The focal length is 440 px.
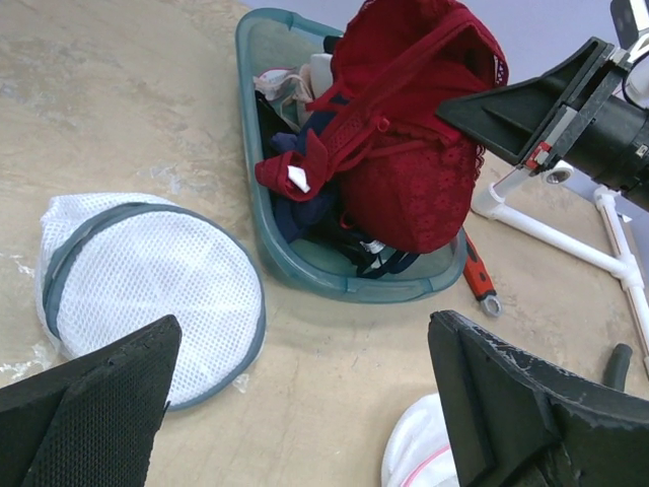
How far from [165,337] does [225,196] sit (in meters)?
0.348

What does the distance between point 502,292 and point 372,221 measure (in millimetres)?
304

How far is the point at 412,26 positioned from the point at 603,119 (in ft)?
0.506

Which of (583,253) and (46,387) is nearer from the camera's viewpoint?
(46,387)

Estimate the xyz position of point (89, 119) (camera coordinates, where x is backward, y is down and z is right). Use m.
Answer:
(-0.438, -0.124, -0.234)

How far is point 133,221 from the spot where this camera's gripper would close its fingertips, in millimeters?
245

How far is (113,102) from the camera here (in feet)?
1.503

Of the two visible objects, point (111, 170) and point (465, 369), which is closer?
point (465, 369)

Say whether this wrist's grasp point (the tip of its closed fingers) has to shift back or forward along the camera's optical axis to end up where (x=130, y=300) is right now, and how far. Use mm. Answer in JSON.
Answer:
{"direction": "forward", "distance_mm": 189}

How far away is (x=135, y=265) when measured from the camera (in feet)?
1.127

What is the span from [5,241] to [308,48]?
15.84 inches

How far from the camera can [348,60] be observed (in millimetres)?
365

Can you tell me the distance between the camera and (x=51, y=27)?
465 millimetres

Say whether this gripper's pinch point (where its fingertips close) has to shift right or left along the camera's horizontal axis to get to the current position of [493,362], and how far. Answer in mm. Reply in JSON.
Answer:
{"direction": "right", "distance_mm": 46}

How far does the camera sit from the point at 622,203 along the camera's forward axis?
916mm

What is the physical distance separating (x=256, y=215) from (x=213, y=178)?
0.385 feet

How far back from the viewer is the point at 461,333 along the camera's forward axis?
0.417 feet

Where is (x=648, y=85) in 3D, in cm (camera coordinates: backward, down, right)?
(-30.9, -11.5, 23.6)

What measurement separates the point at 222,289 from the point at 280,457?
154mm

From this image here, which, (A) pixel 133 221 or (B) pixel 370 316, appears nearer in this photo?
(A) pixel 133 221

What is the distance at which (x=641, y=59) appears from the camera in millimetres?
301

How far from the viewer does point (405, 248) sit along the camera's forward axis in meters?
0.416

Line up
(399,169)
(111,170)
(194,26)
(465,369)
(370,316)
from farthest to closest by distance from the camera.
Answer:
(194,26)
(370,316)
(111,170)
(399,169)
(465,369)

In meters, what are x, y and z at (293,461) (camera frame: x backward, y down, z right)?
(-0.380, 0.191, -0.027)

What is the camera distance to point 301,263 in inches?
14.82

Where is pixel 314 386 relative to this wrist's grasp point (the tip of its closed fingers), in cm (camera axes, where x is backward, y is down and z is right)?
(-27.3, 11.1, -0.5)

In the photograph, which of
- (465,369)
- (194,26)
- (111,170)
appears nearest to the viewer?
(465,369)
